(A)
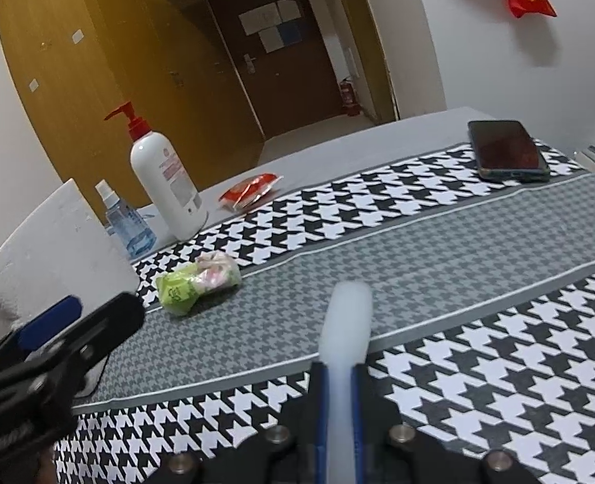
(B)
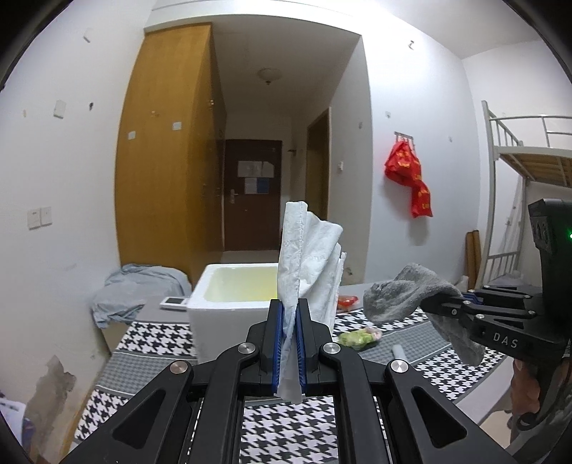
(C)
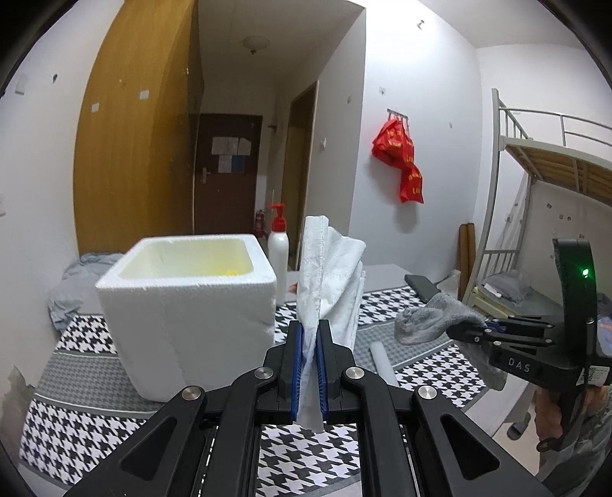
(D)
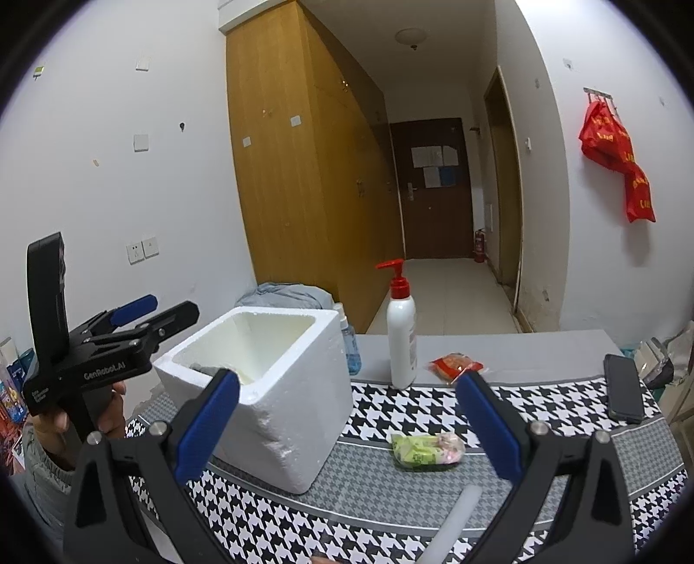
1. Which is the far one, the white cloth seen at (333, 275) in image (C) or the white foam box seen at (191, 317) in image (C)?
the white foam box
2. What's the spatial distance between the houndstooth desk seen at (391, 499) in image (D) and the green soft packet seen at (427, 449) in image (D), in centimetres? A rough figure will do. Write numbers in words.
seven centimetres
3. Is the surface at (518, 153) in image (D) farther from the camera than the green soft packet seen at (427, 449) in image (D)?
yes
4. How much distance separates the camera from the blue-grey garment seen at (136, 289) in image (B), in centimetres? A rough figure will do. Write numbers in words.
one hundred seven centimetres
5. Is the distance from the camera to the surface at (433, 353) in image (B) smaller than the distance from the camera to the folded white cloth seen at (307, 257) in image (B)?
no
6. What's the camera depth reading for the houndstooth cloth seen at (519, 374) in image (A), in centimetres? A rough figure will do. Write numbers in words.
twelve centimetres
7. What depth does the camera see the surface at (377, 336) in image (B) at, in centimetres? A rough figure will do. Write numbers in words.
forty centimetres
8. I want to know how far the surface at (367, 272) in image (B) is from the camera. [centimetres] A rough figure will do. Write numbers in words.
one hundred sixty centimetres
